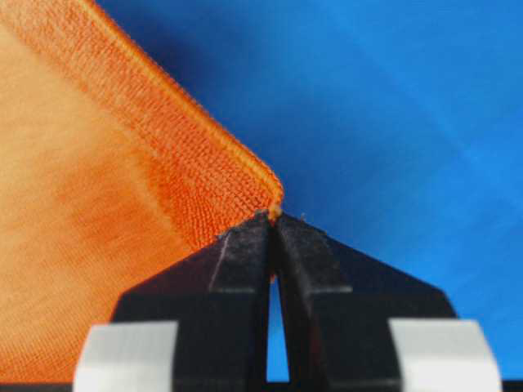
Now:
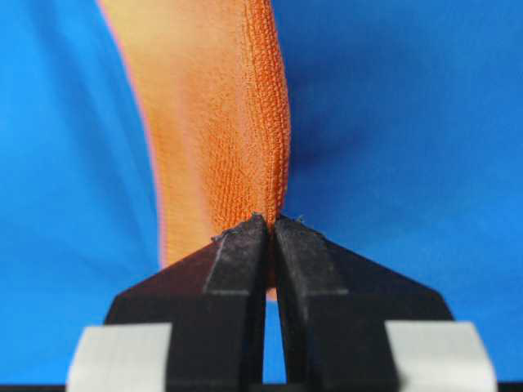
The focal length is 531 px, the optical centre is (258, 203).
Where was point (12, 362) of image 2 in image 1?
out of view
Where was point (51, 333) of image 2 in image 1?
out of view
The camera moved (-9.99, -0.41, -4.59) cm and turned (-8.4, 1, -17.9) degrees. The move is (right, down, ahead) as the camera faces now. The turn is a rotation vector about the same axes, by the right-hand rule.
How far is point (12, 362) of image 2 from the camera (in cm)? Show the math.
Same point in image 1: out of view, so can't triangulate
Depth by eye ≈ 30.2 cm
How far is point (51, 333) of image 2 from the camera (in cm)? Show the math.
Same point in image 1: out of view, so can't triangulate
Depth by eye ≈ 29.9 cm
